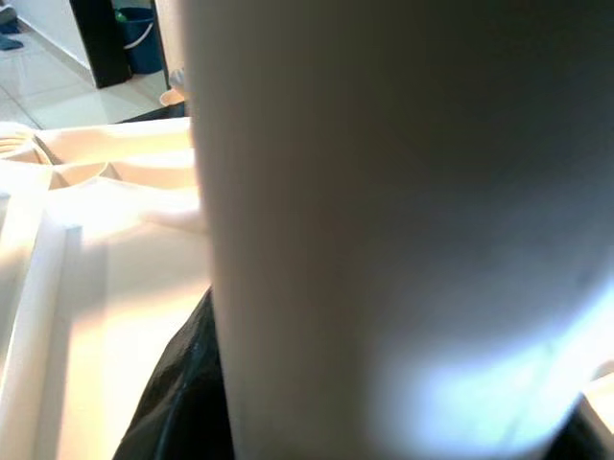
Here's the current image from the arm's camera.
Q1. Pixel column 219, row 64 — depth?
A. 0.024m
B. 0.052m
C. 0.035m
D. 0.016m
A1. B

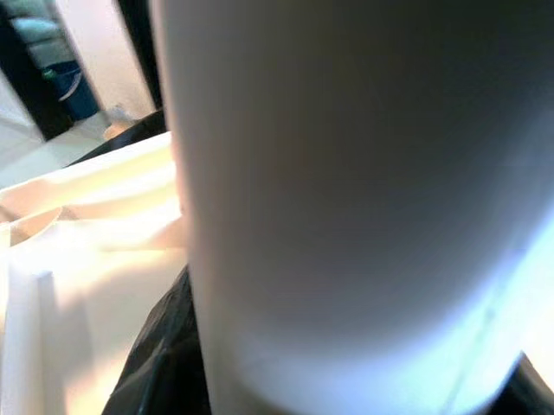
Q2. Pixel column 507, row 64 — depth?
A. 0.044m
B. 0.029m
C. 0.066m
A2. A

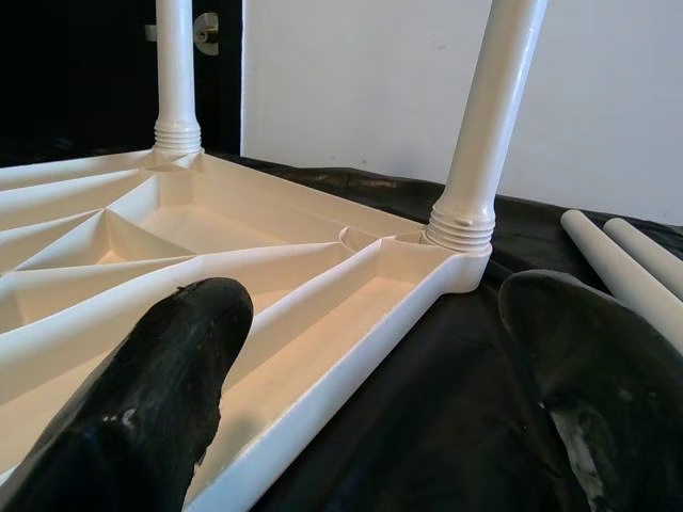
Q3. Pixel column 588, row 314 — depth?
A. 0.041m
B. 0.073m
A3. B

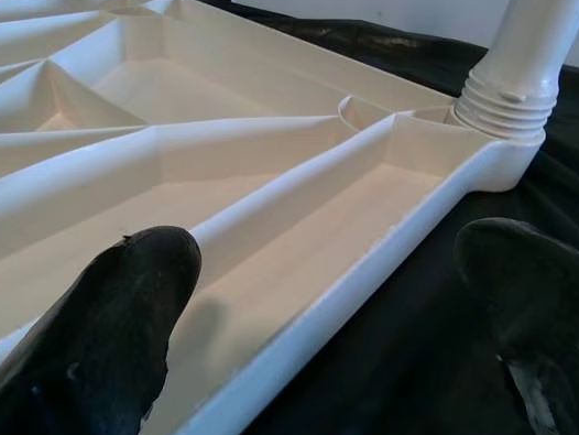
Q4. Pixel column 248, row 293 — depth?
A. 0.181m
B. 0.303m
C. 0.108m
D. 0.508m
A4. A

